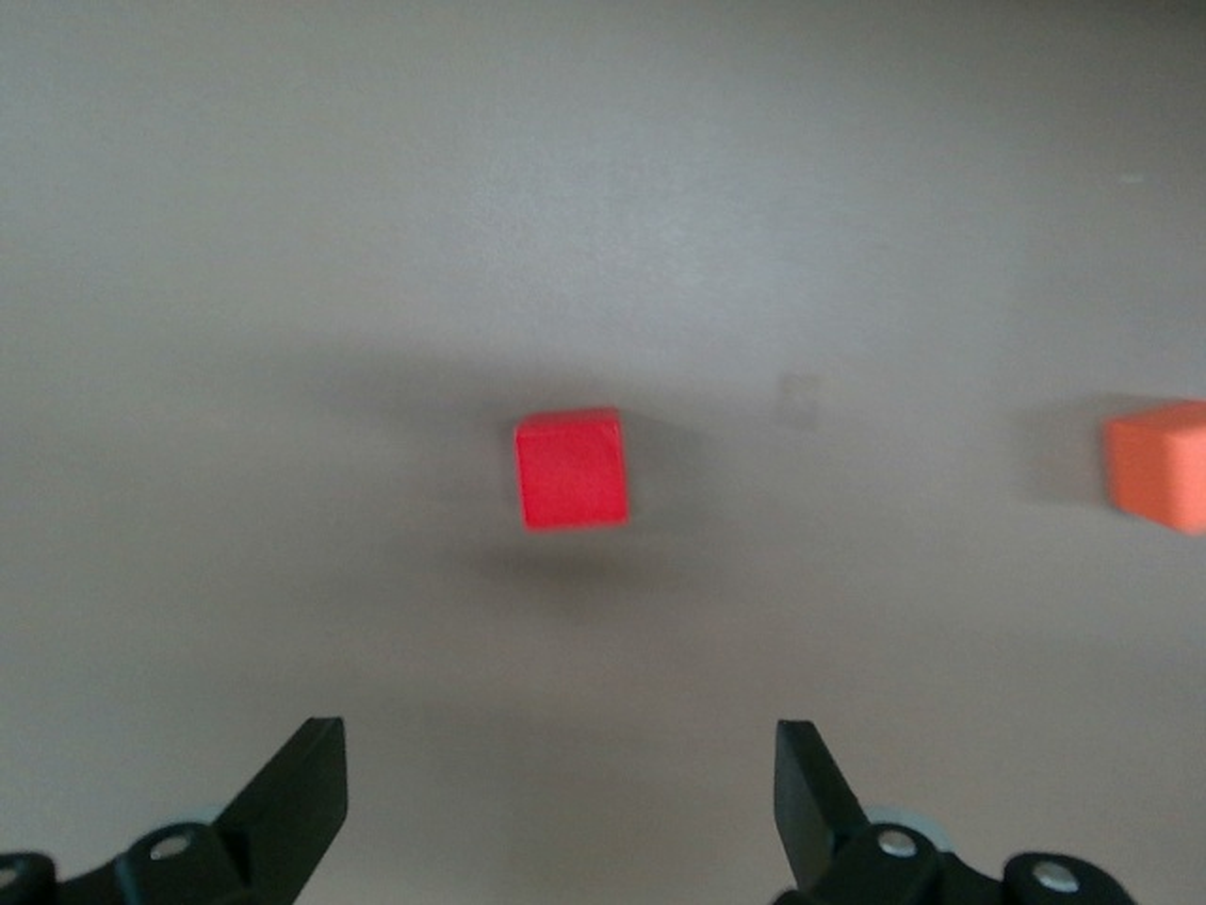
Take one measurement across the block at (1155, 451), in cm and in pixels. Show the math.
Actual size ≈ 5.7 cm
Endpoints: (1155, 410), (1155, 519)
Size in the image = 519 − 410 = 109 px
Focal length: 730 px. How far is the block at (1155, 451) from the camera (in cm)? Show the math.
Distance from the camera = focal length × actual size ÷ size in the image = 730 × 5.7 ÷ 109 = 38.2 cm
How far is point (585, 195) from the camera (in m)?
0.360
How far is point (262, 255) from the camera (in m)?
0.364
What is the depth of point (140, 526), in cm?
39.3
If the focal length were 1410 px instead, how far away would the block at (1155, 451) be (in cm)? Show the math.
Distance from the camera = focal length × actual size ÷ size in the image = 1410 × 5.7 ÷ 109 = 73.7 cm
